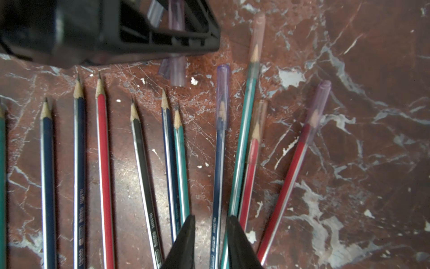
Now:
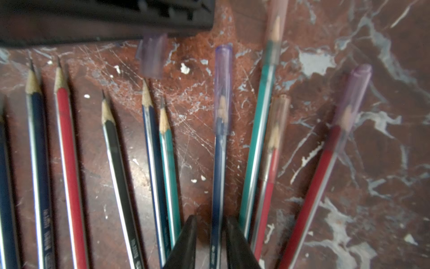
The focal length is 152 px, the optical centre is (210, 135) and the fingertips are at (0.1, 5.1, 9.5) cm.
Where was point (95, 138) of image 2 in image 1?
[123, 133]
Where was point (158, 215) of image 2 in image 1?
[171, 194]
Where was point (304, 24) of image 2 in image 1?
[282, 50]
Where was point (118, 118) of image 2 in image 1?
[142, 117]
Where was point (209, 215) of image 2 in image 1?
[211, 194]
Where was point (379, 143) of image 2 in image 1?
[340, 137]
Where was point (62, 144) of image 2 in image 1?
[99, 136]
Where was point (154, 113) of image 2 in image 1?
[170, 114]
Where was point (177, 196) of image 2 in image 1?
[186, 179]
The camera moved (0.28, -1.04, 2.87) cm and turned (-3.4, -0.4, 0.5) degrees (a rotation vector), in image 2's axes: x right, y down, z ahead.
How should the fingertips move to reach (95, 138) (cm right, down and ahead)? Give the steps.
Match in image 1: (123, 133)
Lens distortion: small
With the camera's turn undone = (123, 133) rotated by (3.4, 0.4, -0.5) degrees = (124, 125)
Disparity in x = 124 - 95 = 29 px
Pixels from centre = 124 - 210 = -86 px
Depth = (focal length * move right - pixels from centre * move ahead) / disparity = (152 * 0.28 - (-86) * 2.87) / 29 = (42.56 - (-246.82)) / 29 = 289.38 / 29 = 10.0 cm
Right of the camera = (x - centre x) * depth / focal length = (95 - 210) * 10.0 / 152 = -7.6 cm
Down from the camera = (y - centre y) * depth / focal length = (138 - 135) * 10.0 / 152 = 0.2 cm
Offset = (right, down, depth) - fingertips = (-7.6, 0.2, 10.0) - (0.1, 5.1, 9.5) = (-7.7, -4.9, 0.5) cm
If I closed now, would that point be between the fingertips? no
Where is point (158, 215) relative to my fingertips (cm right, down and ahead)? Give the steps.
Match in image 1: (171, 194)
Lens distortion: small
With the camera's turn undone = (171, 194) rotated by (3.4, 0.4, -0.5) degrees = (173, 184)
Disparity in y = 184 - 215 = -31 px
Pixels from centre = 184 - 135 = 49 px
Depth = (focal length * move down - pixels from centre * move ahead) / disparity = (152 * (-1.04) - 49 * 2.87) / (-31) = (-158.08 - 140.63) / (-31) = -298.71 / (-31) = 9.6 cm
Right of the camera: about -3.3 cm
Down from the camera: about 4.8 cm
Offset = (right, down, depth) - fingertips = (-3.3, 4.8, 9.6) - (0.1, 5.1, 9.5) = (-3.4, -0.3, 0.1) cm
If I closed now, would that point be between the fingertips? maybe
